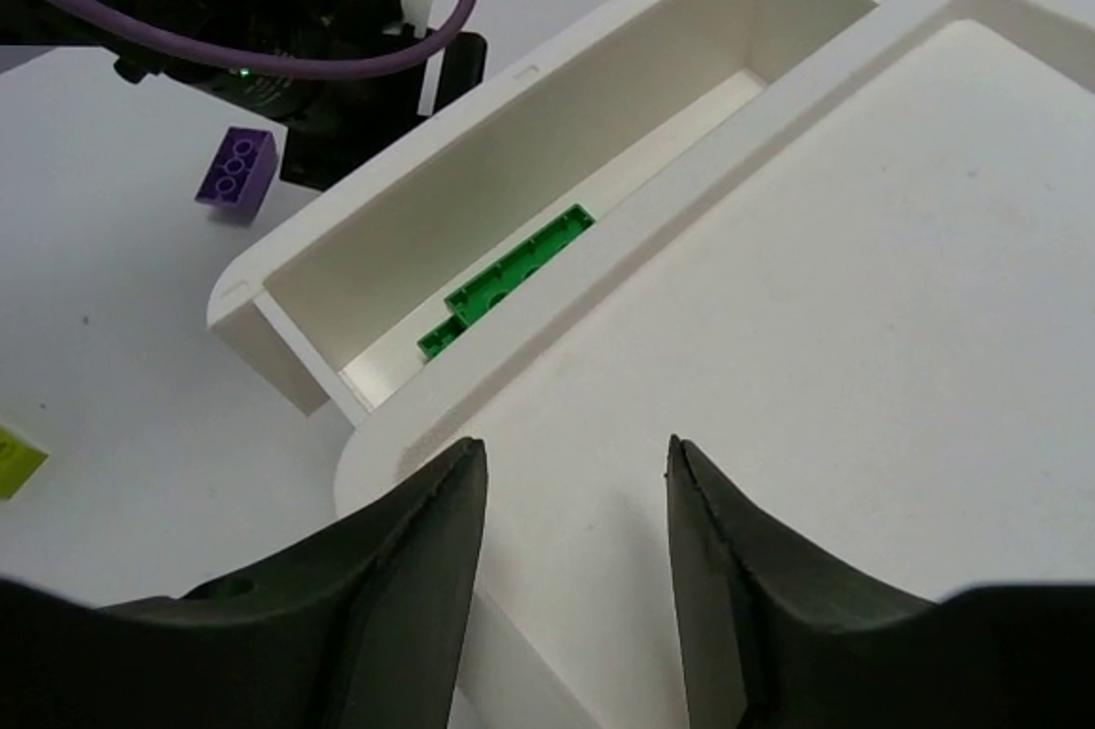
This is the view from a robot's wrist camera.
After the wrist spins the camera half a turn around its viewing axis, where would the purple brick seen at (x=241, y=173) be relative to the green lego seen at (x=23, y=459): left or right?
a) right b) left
b)
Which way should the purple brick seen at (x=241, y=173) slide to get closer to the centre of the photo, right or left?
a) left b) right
b)
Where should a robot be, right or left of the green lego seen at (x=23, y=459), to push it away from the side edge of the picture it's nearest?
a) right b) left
b)
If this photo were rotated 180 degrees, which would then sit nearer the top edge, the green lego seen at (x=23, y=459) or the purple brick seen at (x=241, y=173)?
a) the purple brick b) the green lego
b)
